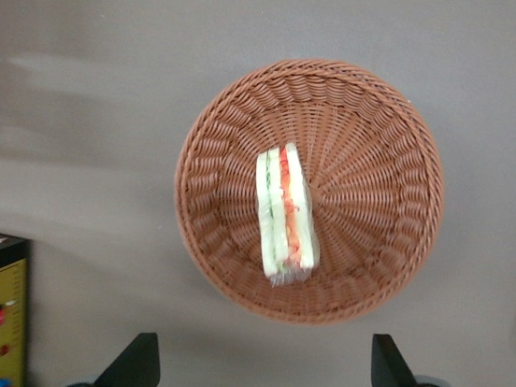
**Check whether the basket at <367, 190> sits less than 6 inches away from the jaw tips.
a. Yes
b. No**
b

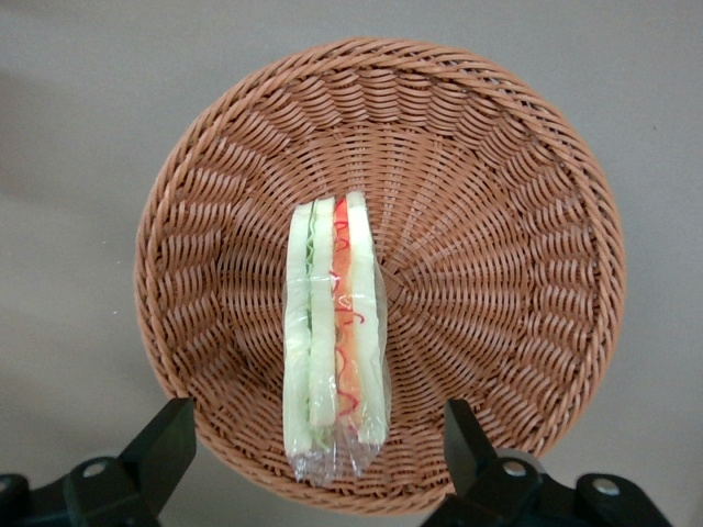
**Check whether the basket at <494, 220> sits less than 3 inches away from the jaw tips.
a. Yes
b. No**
b

